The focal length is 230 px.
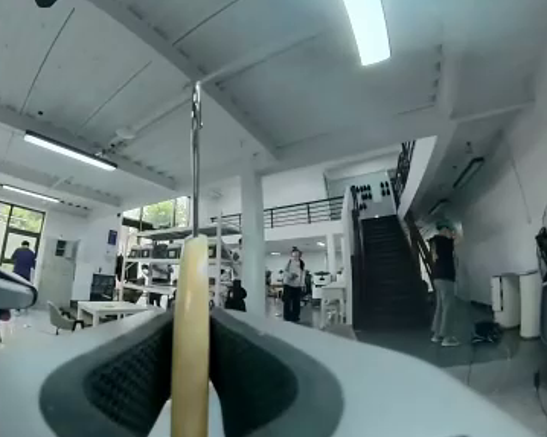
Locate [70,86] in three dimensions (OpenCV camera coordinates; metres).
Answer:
(-1.766, -1.236, 1.344)

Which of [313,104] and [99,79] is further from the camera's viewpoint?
[313,104]

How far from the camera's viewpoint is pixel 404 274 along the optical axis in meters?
4.87

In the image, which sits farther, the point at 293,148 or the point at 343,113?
the point at 293,148

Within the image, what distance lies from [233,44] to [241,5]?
0.32 metres

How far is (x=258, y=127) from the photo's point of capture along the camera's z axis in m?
2.50

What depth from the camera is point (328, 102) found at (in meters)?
2.23

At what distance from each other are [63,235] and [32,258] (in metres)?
1.20

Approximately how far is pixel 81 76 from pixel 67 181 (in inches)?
118.41

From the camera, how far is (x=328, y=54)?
64.66 inches

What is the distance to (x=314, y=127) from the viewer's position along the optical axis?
8.655 ft

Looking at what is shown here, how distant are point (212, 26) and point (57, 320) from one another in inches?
126.31

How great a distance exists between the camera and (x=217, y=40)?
54.11 inches

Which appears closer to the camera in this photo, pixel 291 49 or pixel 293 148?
pixel 291 49

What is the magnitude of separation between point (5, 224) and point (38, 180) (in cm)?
212.7

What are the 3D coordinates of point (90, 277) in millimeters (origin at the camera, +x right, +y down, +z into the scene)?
(-4522, 1670, 4573)

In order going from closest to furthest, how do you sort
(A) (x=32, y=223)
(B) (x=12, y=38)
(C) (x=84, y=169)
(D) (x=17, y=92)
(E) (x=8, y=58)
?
(B) (x=12, y=38)
(E) (x=8, y=58)
(D) (x=17, y=92)
(C) (x=84, y=169)
(A) (x=32, y=223)

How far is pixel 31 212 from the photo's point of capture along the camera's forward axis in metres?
3.52

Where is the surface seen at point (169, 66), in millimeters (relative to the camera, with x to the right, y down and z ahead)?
(-677, -1103, 1321)

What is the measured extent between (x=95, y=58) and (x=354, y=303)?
486.5cm

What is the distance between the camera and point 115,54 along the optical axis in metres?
1.23

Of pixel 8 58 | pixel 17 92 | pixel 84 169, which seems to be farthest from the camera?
pixel 84 169

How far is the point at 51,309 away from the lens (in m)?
1.68
